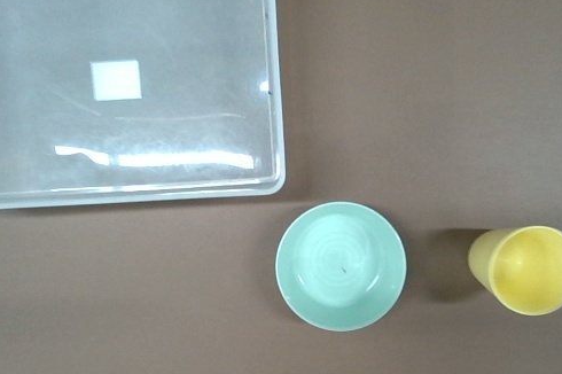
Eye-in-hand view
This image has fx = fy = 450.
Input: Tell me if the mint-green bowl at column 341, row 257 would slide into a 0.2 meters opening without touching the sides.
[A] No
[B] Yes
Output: B
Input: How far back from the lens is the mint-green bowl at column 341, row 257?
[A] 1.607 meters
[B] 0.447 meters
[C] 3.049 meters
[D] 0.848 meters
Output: B
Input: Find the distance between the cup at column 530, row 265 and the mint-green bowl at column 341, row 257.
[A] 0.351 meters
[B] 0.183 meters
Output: B
